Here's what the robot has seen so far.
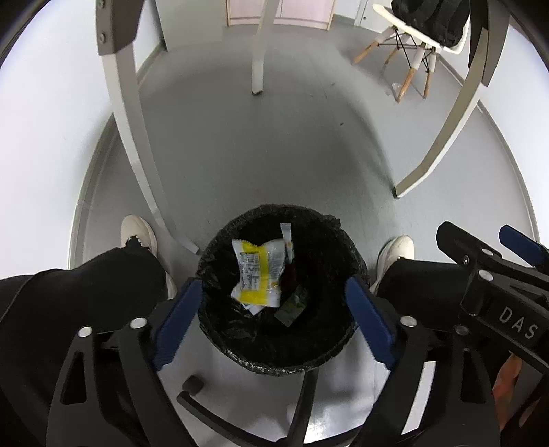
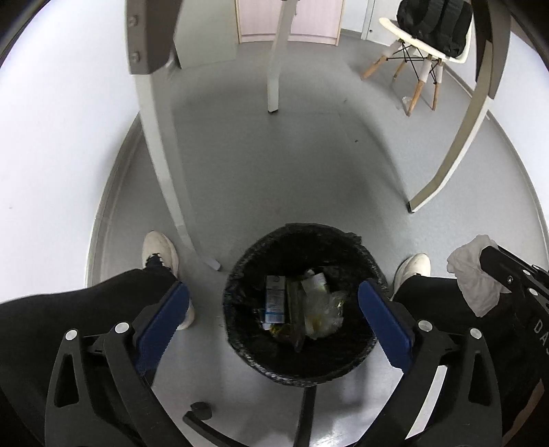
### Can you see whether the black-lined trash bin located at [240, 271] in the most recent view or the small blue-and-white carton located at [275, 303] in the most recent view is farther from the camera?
the small blue-and-white carton

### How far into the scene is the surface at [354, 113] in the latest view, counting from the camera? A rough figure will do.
0.82 m

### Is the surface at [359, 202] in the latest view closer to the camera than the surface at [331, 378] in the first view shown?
no

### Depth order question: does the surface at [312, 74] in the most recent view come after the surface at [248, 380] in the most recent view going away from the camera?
yes

